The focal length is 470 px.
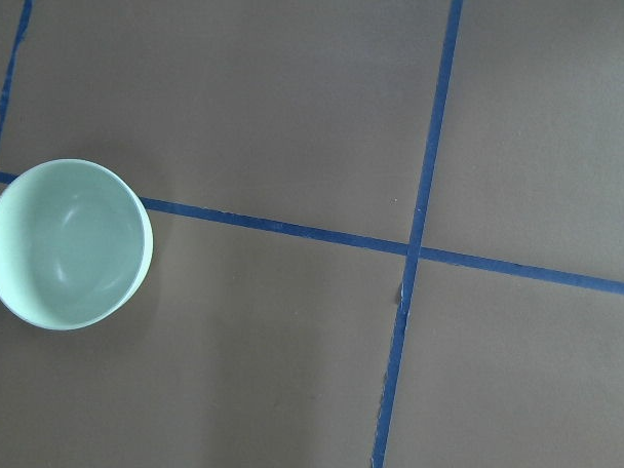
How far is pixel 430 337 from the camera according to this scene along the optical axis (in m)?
0.403

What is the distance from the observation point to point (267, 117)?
1.403ft

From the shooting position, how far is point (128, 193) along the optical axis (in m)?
0.380

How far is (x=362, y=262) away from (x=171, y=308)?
17.4 cm

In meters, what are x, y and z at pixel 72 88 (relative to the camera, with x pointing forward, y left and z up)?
(0.446, 0.225, 0.137)

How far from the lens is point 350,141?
1.376 feet

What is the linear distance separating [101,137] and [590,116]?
436 millimetres

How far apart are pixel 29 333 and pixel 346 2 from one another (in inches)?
16.41

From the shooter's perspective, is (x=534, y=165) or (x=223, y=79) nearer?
(x=534, y=165)

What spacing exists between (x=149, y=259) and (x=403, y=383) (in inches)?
9.39

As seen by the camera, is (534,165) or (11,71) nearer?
(534,165)

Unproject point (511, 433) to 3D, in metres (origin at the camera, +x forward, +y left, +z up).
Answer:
(0.393, -0.165, -0.165)

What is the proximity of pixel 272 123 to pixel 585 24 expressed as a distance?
28.7 cm

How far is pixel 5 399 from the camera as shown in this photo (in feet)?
1.417

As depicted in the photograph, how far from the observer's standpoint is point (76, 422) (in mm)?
425

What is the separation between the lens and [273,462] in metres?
0.408

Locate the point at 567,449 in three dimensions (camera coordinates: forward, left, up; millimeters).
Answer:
(388, -209, -177)

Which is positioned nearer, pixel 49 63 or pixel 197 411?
pixel 197 411

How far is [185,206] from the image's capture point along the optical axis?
16.92 inches

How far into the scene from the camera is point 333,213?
0.417m

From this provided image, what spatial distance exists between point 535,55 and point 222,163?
29.1cm
